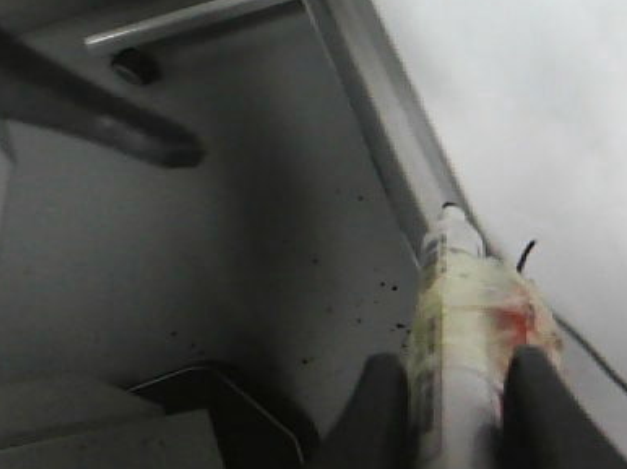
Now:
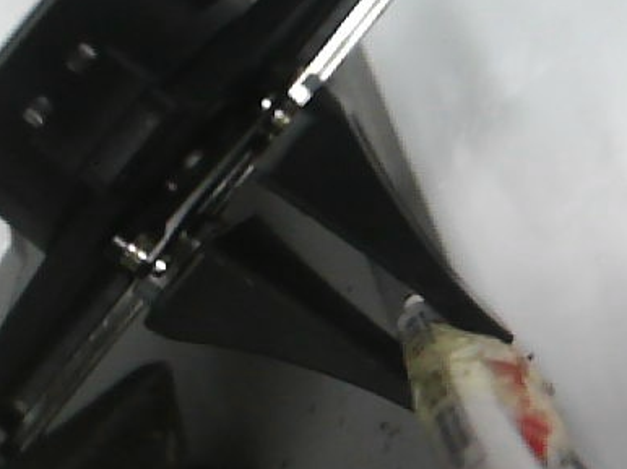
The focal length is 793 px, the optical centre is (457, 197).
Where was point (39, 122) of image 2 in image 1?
moved
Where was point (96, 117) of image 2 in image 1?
moved
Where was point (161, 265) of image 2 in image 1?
moved
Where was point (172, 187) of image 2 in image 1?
moved
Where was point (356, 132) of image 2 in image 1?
moved
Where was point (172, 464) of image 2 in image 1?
on the gripper
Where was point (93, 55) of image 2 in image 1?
moved
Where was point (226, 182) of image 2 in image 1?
moved
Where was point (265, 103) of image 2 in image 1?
moved
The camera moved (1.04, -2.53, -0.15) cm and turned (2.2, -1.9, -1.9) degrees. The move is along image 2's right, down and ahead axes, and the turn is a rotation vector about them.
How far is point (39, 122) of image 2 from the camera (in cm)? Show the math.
In image 1: it moved, so can't triangulate
Depth ≈ 15.2 cm
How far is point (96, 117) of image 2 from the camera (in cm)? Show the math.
In image 1: it moved, so can't triangulate
Depth ≈ 15.3 cm
